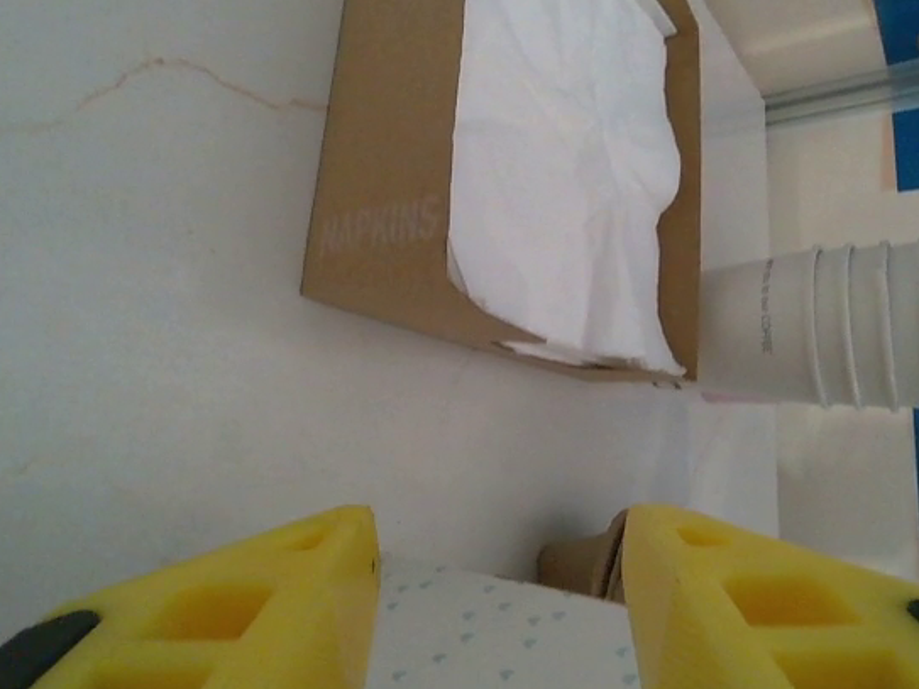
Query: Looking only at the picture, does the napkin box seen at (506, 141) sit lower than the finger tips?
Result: No.
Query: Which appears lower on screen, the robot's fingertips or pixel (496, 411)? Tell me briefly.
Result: In the picture, the robot's fingertips appear lower than pixel (496, 411).
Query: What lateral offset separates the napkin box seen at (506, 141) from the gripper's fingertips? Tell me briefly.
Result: I'd say 0.003 m to the right.
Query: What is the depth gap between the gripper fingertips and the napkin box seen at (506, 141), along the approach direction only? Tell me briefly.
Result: 0.160 m or so.
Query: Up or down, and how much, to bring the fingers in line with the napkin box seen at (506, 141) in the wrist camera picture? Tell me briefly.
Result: Roughly 0.019 m up.
